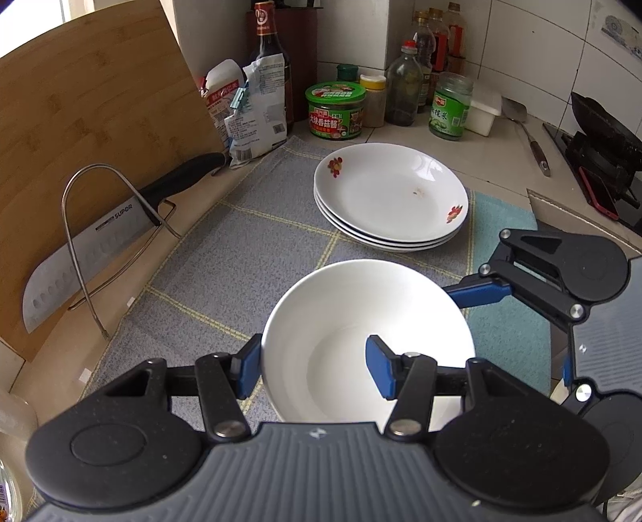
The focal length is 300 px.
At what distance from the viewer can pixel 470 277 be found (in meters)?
0.159

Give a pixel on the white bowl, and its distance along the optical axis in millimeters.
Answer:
[338, 321], 174 millimeters

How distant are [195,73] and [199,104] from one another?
0.379ft

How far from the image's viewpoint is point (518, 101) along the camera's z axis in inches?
27.27

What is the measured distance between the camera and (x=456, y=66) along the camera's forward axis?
2.047ft

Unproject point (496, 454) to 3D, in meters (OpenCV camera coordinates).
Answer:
(0.037, 0.038, 0.045)

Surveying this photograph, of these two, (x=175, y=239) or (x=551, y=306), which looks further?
(x=175, y=239)

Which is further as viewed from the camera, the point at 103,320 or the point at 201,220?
the point at 201,220

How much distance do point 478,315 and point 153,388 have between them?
29.0cm

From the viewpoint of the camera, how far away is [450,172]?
343 mm

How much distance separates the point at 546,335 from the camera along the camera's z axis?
0.828 feet

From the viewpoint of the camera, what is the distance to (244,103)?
37.7 cm

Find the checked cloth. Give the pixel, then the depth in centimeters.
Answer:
[225,249], 32.4 centimeters

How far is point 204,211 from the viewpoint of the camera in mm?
365

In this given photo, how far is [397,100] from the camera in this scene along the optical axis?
49.3 cm

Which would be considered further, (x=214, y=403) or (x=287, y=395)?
(x=287, y=395)

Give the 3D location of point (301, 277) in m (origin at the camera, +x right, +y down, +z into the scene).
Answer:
(-0.017, 0.008, 0.301)

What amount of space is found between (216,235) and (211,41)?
0.338 meters

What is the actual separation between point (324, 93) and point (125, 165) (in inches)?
13.31
